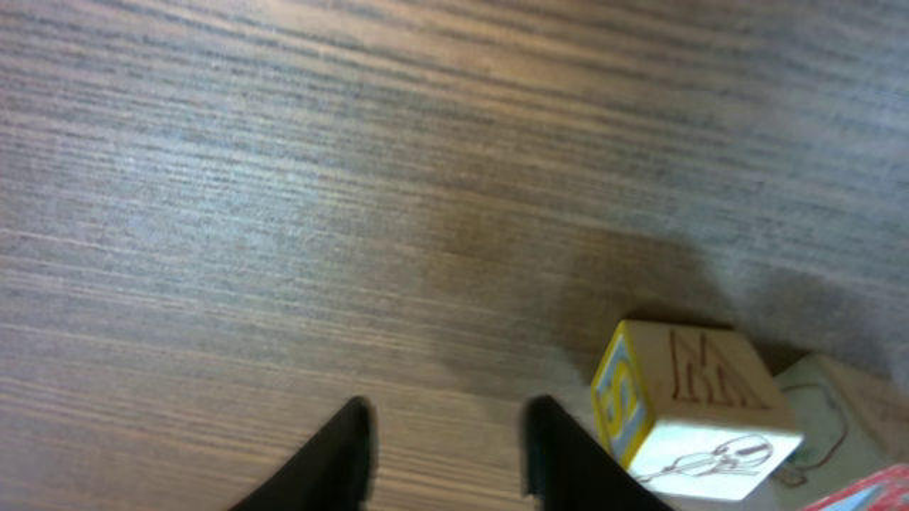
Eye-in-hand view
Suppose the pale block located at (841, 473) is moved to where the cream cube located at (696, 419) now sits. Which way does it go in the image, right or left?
left
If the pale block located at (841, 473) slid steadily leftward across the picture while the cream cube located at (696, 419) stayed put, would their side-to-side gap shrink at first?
yes
